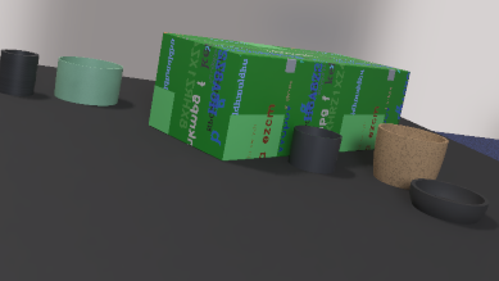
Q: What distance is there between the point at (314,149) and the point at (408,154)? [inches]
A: 3 inches.
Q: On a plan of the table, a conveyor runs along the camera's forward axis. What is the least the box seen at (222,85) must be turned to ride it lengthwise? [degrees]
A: 45°.
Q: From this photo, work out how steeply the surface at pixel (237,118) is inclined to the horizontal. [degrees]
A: 90°.
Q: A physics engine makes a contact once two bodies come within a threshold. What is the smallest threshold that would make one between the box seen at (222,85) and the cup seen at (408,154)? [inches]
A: 2 inches.
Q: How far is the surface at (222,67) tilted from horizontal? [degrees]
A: 90°.
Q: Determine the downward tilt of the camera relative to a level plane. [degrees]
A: 13°.
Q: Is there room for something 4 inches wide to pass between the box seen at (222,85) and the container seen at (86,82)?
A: No.
